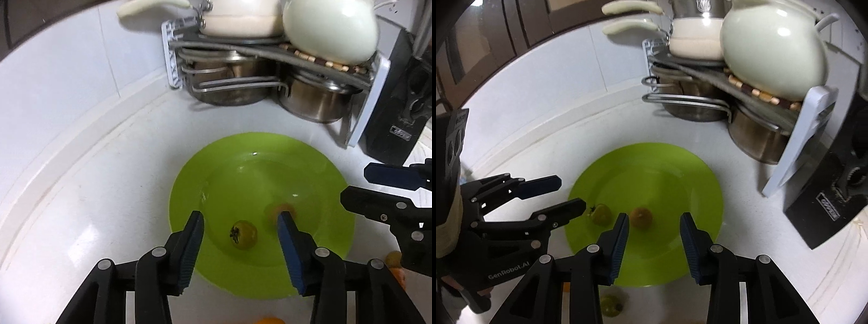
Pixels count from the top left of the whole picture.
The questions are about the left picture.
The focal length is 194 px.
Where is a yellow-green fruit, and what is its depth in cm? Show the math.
Position in the image: (243, 234)
Endpoints: (229, 235), (257, 235)
Size in pixels = 257 − 229 = 28 px
Real size ≈ 2.7 cm
Depth = focal length × real size ÷ size in pixels = 194 × 2.7 ÷ 28 = 18.7 cm
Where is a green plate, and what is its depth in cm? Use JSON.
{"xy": [193, 192], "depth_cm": 21.9}
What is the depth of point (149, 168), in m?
0.260
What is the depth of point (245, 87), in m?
0.290
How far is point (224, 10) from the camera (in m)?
0.239
